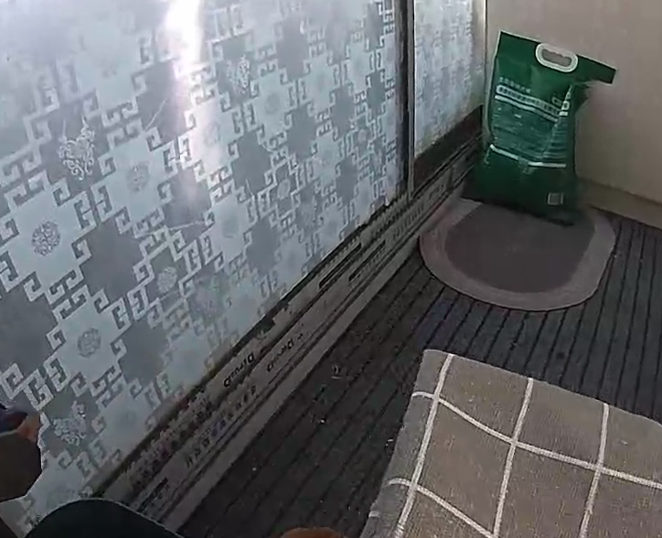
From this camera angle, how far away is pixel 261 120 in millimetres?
656

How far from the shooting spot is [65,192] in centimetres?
43.8

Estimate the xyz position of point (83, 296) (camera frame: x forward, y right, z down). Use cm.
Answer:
(48.1, -22.5, 1.7)

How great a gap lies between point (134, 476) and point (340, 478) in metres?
0.270

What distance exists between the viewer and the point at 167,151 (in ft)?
1.754

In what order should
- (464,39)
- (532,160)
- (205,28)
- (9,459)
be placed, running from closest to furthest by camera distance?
(9,459) → (205,28) → (532,160) → (464,39)

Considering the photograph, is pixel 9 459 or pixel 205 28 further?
pixel 205 28

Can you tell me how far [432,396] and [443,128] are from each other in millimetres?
1221

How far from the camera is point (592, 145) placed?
49.34 inches

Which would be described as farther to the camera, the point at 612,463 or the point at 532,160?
the point at 532,160

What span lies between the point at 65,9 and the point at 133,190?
19.0cm

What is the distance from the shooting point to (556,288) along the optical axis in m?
1.037

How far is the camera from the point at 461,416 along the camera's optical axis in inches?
7.29

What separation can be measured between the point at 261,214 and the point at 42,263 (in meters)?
0.318

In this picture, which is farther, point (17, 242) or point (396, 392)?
point (396, 392)

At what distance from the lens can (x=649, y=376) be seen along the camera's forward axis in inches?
32.55

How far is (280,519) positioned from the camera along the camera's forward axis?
64.8 cm

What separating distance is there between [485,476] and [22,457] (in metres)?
0.141

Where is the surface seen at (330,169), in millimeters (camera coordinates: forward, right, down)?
(826, 0, -148)

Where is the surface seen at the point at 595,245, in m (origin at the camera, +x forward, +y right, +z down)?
(1.174, 0.593, -0.079)

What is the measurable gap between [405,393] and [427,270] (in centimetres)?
33.9

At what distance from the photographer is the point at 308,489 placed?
685 mm

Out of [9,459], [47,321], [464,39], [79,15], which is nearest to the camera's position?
[9,459]
